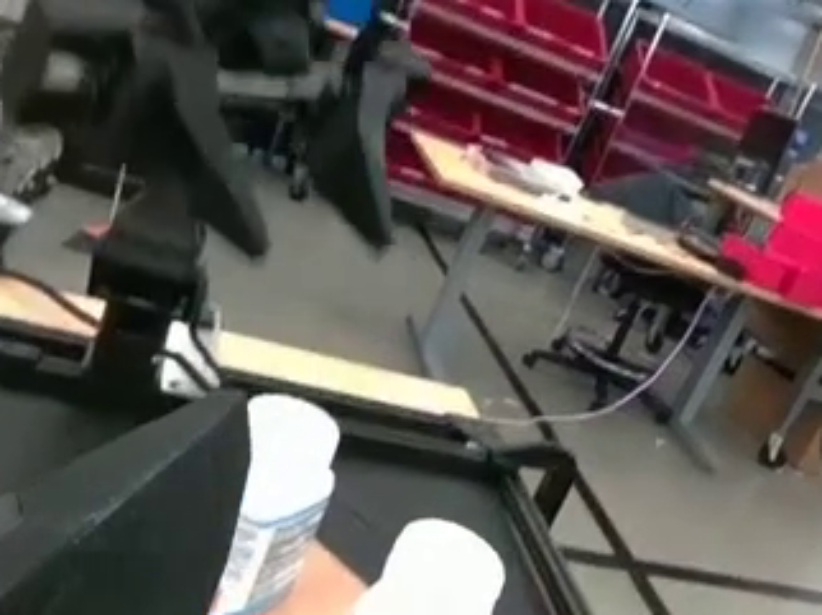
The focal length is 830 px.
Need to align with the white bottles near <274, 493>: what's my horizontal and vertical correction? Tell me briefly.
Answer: Translate 7.9 cm left and 13.0 cm down.
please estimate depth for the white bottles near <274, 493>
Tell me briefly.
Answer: About 31.1 cm from the camera.
